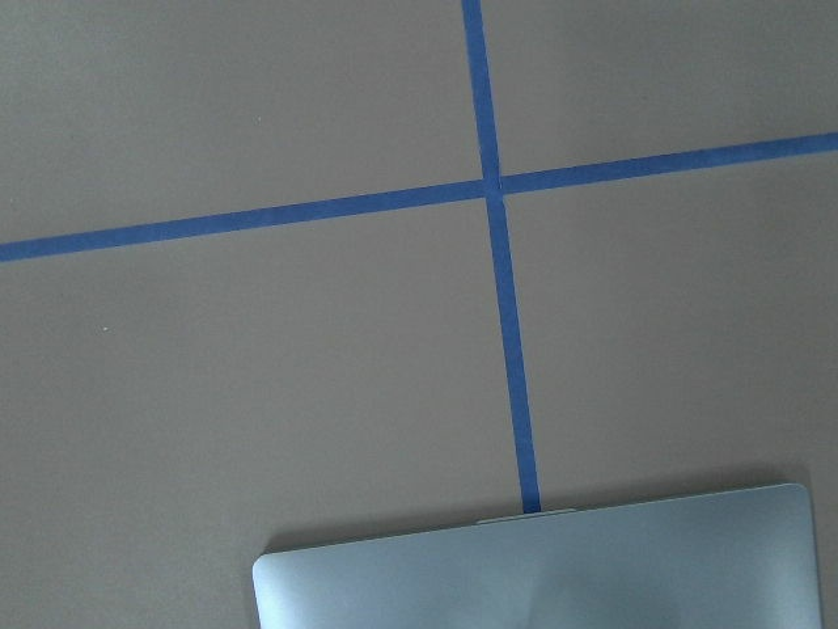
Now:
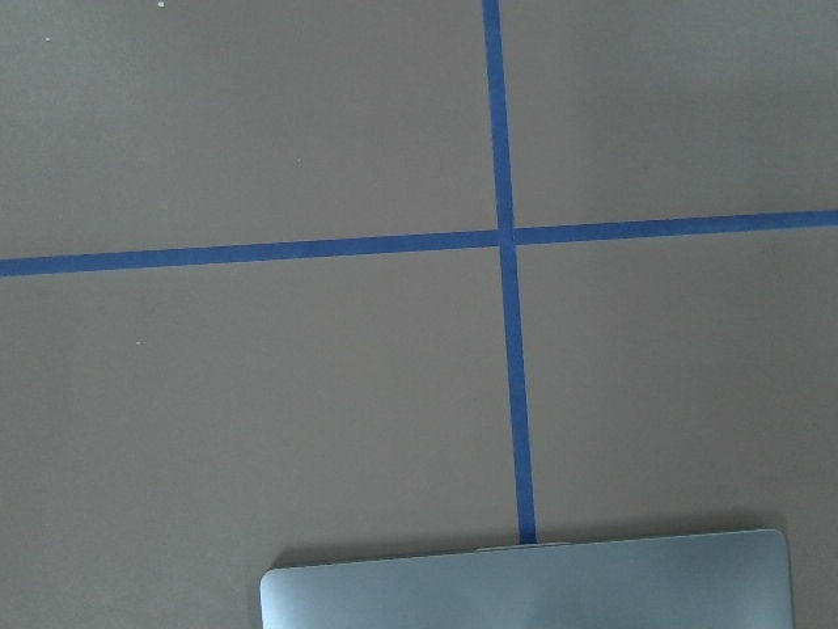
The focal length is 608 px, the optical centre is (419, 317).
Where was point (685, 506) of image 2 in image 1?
[699, 465]
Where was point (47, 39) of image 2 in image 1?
out of view
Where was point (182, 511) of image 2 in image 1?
[167, 499]
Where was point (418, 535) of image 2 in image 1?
[415, 510]
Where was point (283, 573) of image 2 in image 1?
[276, 557]
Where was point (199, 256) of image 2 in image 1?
[160, 228]
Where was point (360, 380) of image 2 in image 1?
[343, 352]
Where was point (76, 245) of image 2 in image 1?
[28, 226]
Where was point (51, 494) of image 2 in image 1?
[30, 489]
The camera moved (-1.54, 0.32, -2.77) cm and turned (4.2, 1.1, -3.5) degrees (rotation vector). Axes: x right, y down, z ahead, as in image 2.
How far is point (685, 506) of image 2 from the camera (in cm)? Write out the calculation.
Same point in image 1: (699, 465)
Lens distortion: small
Without the rotation = (699, 465) rotated by (-4.2, -1.1, 3.5) degrees = (680, 528)
Parallax in y = 528 - 506 = 22 px
Pixels from centre = 528 - 317 = 211 px
Depth = (focal length * move down - pixels from centre * move ahead) / parallax = (608 * 0.32 - 211 * (-2.77)) / 22 = (194.56 - (-584.47)) / 22 = 779.03 / 22 = 35.4 cm
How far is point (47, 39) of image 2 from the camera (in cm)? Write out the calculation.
Same point in image 1: out of view, so can't triangulate
Estimated depth: about 36.2 cm
